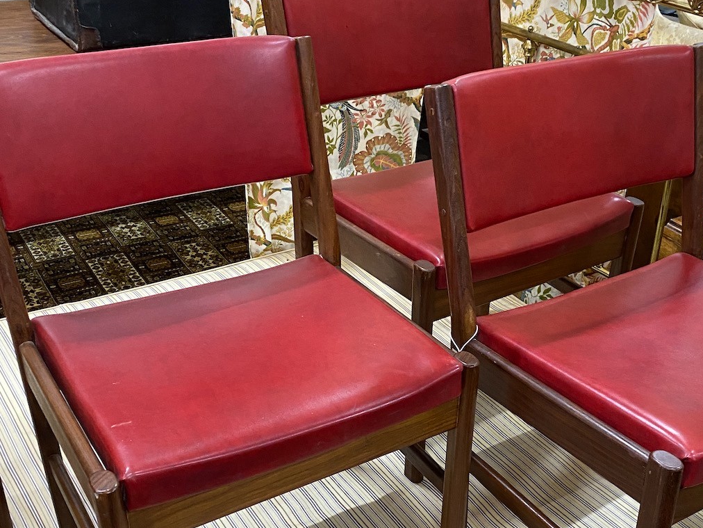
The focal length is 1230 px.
Which of the two, the red vinyl backrest seen at 572,130 or the point at 250,440, is further from the camera? Format: JSON
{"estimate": "red vinyl backrest seen at 572,130"}
If I drew a straight line from the red vinyl backrest seen at 572,130 to the chair back support post seen at 451,209, how long would it be? Use m. Format: JSON
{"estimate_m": 0.23}
What is the depth value of the red leather dining chair seen at 638,332? Use m. Format: JSON
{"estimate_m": 1.66}
What's the distance from my viewpoint to the point at 138,488? Use m. Format: JSON
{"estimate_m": 1.36}
Is the chair back support post seen at 451,209 out past 4 m from the camera? Format: JSON
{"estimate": false}
Is the red vinyl seat cushion seen at 240,376 nearer to the point the photo was taken from than the point at 619,76? Format: JSON
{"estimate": true}
I want to know how far the teak chair frame seen at 597,434 is from the red leather dining chair seen at 638,332. Use m. Format: JSON
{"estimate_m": 0.20}
